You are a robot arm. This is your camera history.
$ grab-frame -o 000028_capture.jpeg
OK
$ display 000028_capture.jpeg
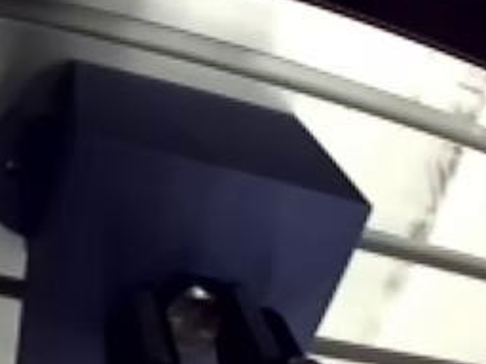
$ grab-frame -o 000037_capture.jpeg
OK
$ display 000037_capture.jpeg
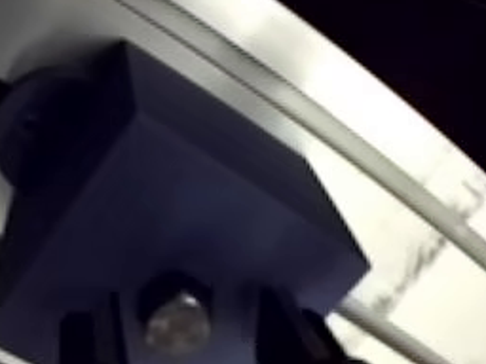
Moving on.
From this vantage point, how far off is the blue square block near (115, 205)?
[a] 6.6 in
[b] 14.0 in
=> a
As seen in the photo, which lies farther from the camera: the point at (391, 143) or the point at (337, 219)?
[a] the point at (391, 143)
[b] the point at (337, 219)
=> a
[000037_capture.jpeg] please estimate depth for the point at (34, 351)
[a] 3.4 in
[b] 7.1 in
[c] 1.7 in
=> b
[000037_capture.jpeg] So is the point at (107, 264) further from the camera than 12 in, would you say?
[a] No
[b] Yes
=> a
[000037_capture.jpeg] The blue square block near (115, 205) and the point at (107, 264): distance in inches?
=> 0.6 in
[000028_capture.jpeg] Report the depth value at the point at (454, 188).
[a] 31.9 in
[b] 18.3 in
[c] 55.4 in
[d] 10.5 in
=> d
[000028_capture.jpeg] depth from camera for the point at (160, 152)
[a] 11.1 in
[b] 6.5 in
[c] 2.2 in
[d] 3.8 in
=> b
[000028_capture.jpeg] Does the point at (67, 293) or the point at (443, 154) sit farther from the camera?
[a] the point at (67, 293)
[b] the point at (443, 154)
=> b
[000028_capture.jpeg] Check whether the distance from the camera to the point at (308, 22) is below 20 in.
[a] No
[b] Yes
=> b
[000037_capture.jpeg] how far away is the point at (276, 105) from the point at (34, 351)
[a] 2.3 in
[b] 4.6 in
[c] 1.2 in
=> b
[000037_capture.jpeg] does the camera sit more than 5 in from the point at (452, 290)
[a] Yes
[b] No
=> a
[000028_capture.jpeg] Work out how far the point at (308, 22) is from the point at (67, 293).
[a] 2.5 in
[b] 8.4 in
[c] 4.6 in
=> c
